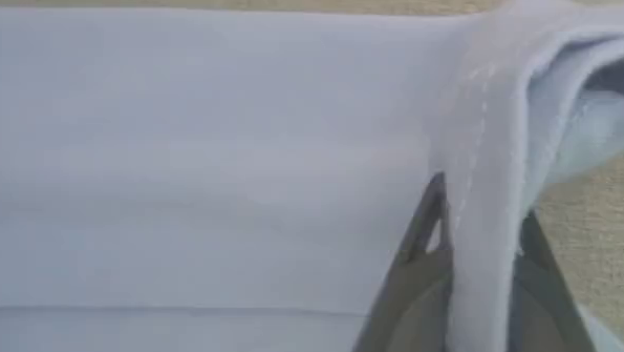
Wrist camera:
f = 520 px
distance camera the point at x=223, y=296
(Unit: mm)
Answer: Looks like 189 millimetres.
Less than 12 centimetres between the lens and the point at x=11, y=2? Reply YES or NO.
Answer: NO
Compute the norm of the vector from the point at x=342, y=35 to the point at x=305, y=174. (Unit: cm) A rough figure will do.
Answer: Around 5 centimetres.
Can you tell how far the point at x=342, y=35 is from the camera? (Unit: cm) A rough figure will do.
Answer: Around 18 centimetres.
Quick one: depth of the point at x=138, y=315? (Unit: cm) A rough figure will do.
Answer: Its depth is about 20 centimetres.
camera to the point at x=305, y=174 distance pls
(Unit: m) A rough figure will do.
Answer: Somewhere near 0.18 metres.
